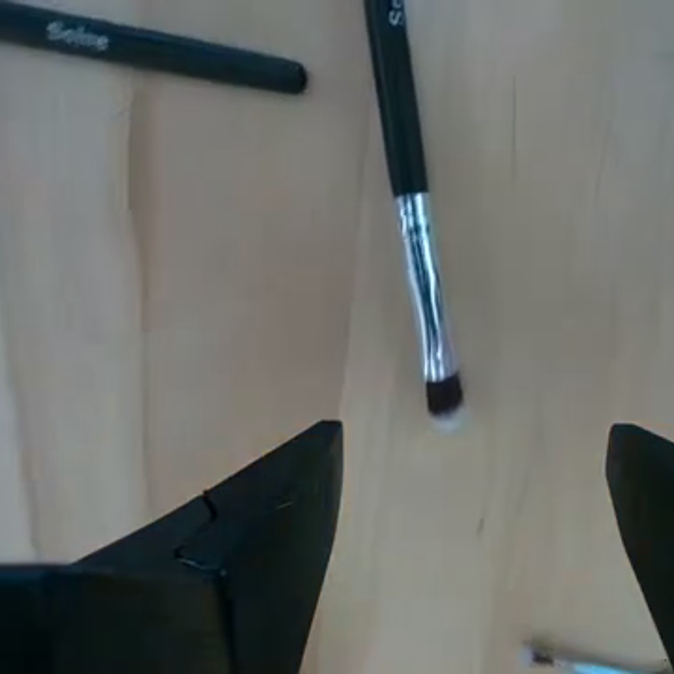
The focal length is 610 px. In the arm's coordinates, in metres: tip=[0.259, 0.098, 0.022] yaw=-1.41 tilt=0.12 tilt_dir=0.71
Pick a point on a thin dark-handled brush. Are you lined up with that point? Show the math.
Thin dark-handled brush: at (412, 206)
Going straight down, the gripper lands at: (470, 388)
Gap right in the picture ≈ -0.012 m
Gap up in the picture ≈ 0.043 m
Picture right, in the arm's axes = (cos(yaw), sin(yaw)) = (cos(-1.41), sin(-1.41)) = (0.160, -0.987)
Picture up, in the arm's axes = (-sin(yaw), cos(yaw)) = (0.987, 0.160)
Move = gap right × picture right + gap up × picture up = -0.012 × (0.160, -0.987) + 0.043 × (0.987, 0.160) = (0.041, 0.019) m
Target = tip + move = (0.259, 0.098) + (0.041, 0.019) = (0.300, 0.117) m
Length of the move = √(0.041² + 0.019²) = 0.045 m
Lined up (within 0.02 m)? 0.045 ≥ 0.02, so no
